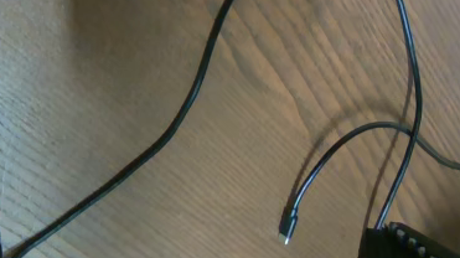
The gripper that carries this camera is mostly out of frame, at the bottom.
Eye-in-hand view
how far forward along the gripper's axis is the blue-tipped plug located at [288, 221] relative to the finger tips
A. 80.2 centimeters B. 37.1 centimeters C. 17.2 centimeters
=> C.
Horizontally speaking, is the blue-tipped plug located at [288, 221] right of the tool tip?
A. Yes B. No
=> A.
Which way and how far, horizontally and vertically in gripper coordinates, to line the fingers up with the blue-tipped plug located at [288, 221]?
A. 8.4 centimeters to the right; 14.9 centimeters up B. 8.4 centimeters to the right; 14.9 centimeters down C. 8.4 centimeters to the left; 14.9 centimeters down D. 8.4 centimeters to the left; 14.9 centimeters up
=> B.
